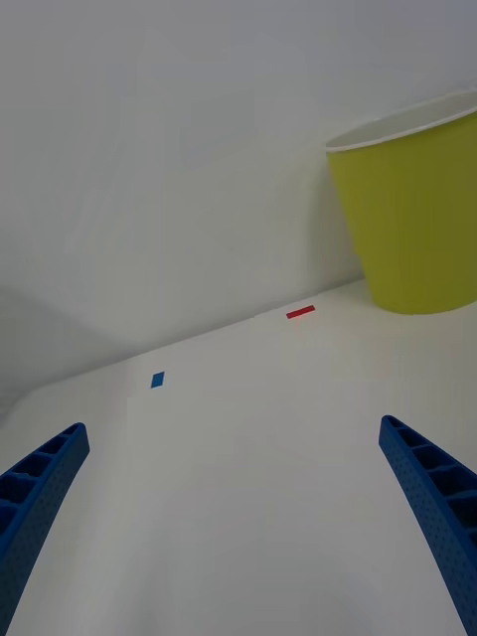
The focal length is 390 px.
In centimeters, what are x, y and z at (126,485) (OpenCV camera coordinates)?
(-11.8, 17.8, 41.7)

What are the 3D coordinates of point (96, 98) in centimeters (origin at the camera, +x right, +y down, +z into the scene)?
(-18.6, -29.3, 51.3)

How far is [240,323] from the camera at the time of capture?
2.208 feet

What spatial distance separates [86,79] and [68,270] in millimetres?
273

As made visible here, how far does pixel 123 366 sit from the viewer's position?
2.225ft

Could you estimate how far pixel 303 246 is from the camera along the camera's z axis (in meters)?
0.63

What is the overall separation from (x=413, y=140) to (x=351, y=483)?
33.6 centimetres

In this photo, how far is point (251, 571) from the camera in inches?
11.61

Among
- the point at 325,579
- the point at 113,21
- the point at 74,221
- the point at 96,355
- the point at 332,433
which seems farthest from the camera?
the point at 96,355

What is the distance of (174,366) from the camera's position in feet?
2.03

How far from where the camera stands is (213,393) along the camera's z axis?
20.35 inches

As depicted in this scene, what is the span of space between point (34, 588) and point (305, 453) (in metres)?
0.27

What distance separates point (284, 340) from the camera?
22.63 inches

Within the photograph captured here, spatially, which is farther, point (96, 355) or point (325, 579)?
point (96, 355)

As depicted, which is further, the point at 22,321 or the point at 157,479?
the point at 22,321

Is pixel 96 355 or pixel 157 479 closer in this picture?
pixel 157 479

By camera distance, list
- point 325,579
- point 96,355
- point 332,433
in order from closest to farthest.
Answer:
point 325,579 → point 332,433 → point 96,355

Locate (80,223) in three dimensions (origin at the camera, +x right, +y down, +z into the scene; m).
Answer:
(-0.236, -0.147, 0.588)

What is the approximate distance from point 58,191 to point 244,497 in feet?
1.60

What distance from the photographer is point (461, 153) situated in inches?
15.60

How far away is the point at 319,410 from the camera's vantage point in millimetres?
422

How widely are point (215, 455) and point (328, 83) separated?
0.50m

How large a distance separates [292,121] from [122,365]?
473 millimetres
